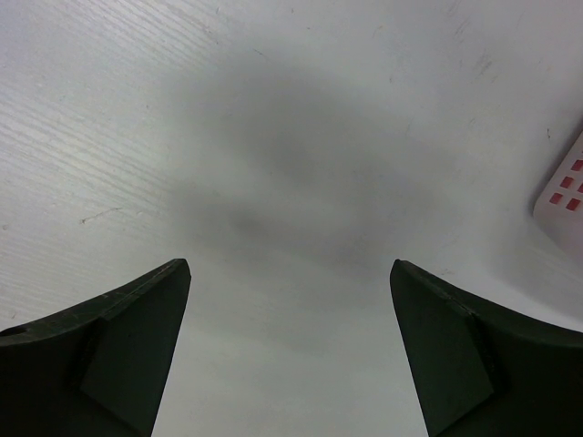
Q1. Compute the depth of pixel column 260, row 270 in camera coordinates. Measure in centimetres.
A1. 20.8cm

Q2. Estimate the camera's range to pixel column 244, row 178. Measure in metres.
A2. 0.187m

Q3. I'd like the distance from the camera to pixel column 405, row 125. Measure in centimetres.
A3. 19.2cm

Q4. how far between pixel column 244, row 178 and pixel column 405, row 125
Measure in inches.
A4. 3.6in

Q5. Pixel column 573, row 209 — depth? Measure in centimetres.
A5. 18.7cm

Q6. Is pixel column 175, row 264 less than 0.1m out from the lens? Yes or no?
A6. no

